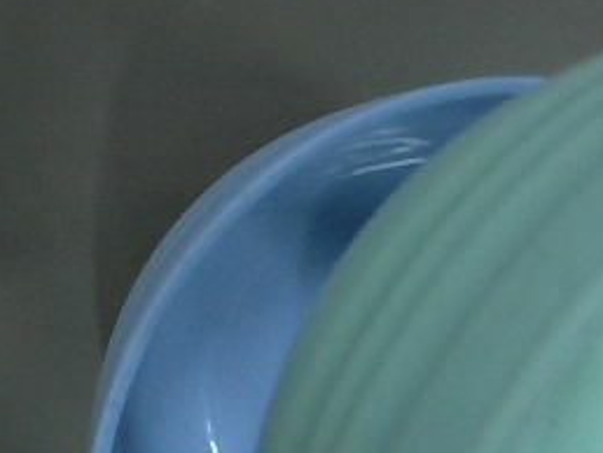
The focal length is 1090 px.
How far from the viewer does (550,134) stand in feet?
0.382

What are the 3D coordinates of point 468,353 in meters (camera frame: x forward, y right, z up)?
(0.104, 0.015, -0.012)

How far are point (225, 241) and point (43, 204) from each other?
44 mm

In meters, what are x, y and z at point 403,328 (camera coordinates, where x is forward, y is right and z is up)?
(0.112, 0.010, -0.010)

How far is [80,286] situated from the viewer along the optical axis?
256 mm

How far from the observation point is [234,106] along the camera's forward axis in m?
0.258

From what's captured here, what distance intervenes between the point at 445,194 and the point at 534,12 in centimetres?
17.2

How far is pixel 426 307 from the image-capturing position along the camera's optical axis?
0.111 m

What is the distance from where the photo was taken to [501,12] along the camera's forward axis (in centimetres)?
27.7

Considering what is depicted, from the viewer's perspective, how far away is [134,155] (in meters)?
0.253

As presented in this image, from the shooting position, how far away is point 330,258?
0.260 metres

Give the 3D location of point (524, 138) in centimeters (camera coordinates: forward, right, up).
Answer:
(11.9, 2.3, 0.9)

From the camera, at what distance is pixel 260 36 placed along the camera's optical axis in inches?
10.08

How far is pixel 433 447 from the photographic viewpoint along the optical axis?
0.102 metres

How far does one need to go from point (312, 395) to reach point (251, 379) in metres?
0.146
